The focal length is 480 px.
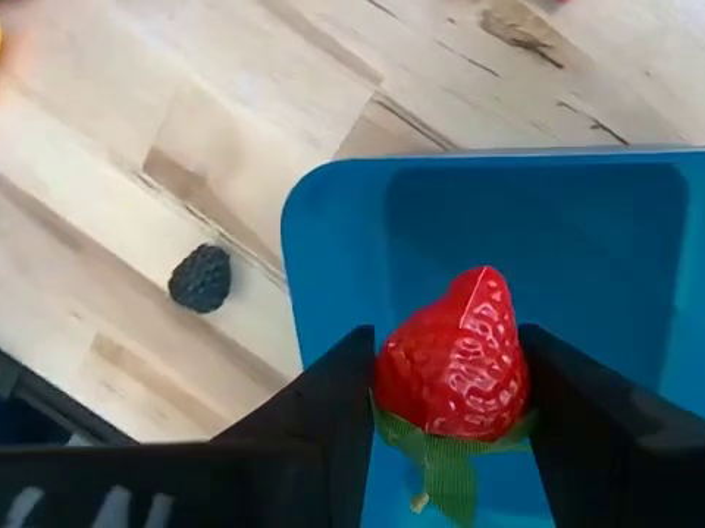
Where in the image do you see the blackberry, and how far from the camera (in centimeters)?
[200,276], 19.4 centimeters

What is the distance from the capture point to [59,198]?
220 millimetres

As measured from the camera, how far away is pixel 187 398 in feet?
0.798

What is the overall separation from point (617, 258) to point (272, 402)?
0.141 meters

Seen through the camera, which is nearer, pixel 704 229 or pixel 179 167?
pixel 704 229

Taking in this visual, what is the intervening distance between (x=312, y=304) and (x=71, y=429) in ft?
0.700

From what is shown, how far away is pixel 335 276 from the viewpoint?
0.147 m

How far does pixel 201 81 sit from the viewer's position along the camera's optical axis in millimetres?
182

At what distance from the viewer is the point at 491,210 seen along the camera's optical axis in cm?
16.8

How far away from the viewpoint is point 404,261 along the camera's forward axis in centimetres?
18.4

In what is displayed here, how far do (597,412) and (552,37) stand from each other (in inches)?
4.97

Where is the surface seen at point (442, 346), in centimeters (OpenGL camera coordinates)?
(1.7, -1.5, -8.5)

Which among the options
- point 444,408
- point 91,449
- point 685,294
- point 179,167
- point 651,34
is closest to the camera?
point 91,449

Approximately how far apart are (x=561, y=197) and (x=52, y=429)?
0.286 meters

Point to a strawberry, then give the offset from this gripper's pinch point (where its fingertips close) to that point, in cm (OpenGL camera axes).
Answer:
[453, 357], offset (-0.5, 0.2, 2.3)

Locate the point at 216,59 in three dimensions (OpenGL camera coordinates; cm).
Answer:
(-4.8, 7.4, -17.7)

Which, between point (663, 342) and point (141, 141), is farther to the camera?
point (141, 141)

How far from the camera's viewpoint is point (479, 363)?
0.083m

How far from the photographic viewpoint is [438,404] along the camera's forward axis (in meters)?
0.083
